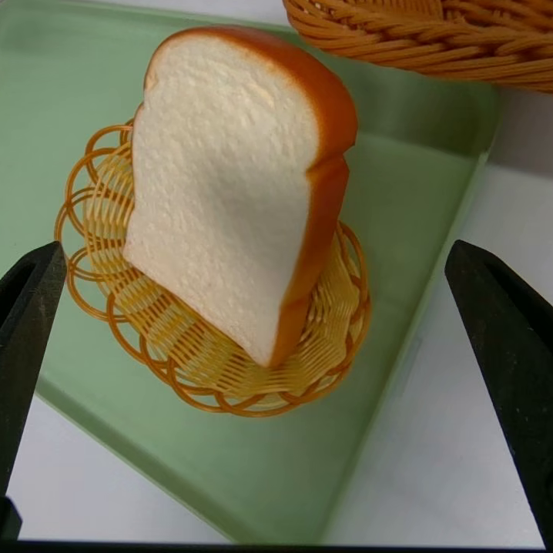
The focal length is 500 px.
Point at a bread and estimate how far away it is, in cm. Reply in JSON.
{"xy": [246, 118], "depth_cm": 18.8}
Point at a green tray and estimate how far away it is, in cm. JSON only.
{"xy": [253, 470], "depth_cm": 27.5}
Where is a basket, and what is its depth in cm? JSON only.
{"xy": [192, 355], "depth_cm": 25.4}
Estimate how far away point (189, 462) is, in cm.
29.7
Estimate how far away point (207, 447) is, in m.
0.291
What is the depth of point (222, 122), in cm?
19.6
